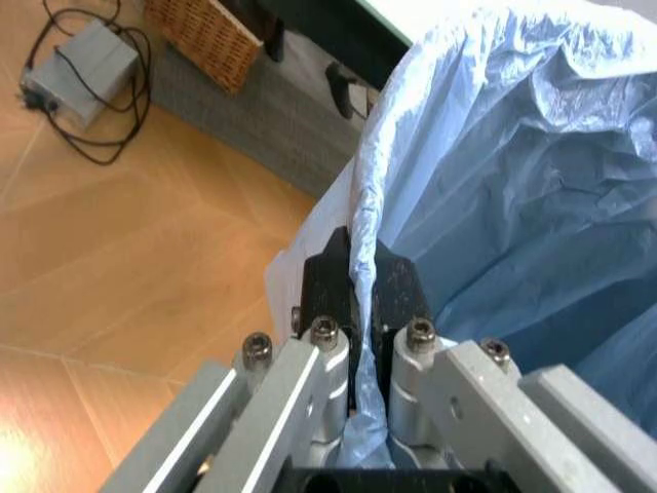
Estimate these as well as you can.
Let me know how far beyond pixel [162, 305] pixel [346, 126] sits along the viewing direction. I need it in inches. Leave out the unit.
Answer:
19.5
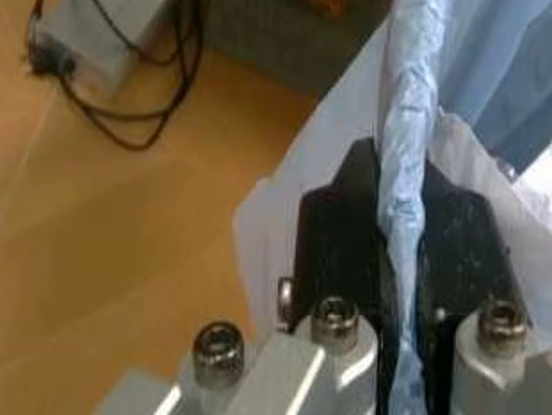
Let me know how far beyond pixel [152, 357] pixel [294, 36] sits along the viewing direction. I need it in inches. Leave out the unit.
Answer:
8.8
